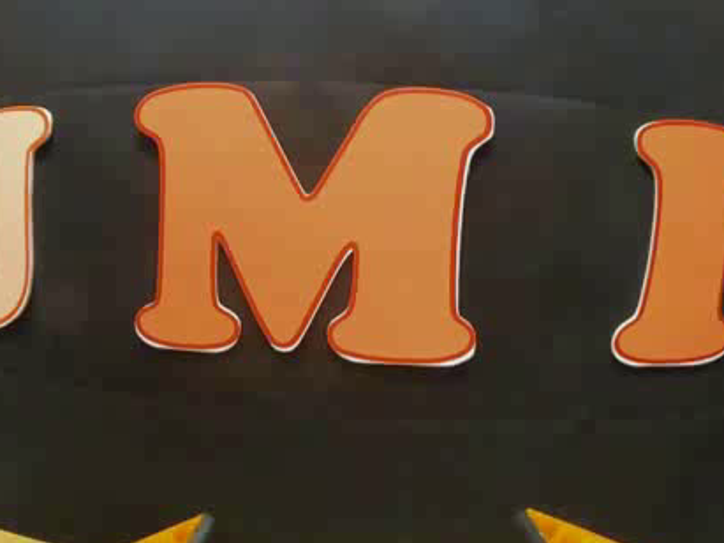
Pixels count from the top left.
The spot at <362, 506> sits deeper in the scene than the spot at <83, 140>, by 83 mm.
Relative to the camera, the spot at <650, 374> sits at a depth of 588 mm.
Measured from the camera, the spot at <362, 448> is 598 mm away.
